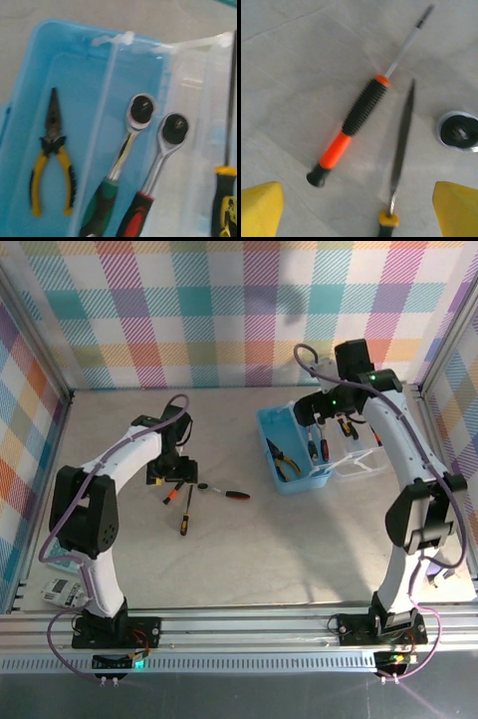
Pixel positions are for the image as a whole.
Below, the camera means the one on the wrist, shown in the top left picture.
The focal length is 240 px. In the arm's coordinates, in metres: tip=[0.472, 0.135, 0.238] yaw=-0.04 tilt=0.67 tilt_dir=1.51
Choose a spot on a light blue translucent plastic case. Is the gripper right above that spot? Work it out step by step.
Light blue translucent plastic case: at (85, 87)
Spot straight below the gripper: (100, 188)
Gap right in the image ≈ -0.019 m
Gap up in the image ≈ 0.126 m
Image right, in the arm's axes = (cos(yaw), sin(yaw)) = (cos(-0.04), sin(-0.04)) = (0.999, -0.040)
Image up, in the arm's axes = (-sin(yaw), cos(yaw)) = (0.040, 0.999)
Move = gap right × image right + gap up × image up = -0.019 × (0.999, -0.040) + 0.126 × (0.040, 0.999) = (-0.014, 0.127) m
Goal = tip + move = (0.472, 0.135) + (-0.014, 0.127) = (0.458, 0.262) m
Distance to move = √((-0.014)² + 0.127²) = 0.128 m
Lined up (within 0.02 m)? 0.128 ≥ 0.02, so no
